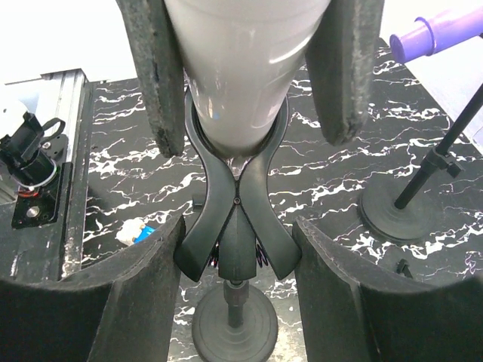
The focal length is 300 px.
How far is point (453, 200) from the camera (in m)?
0.48
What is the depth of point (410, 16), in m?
0.64
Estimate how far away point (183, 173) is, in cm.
52.9
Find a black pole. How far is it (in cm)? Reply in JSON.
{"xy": [460, 127], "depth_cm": 31.6}
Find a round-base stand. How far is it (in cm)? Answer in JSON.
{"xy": [406, 225], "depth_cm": 43.9}
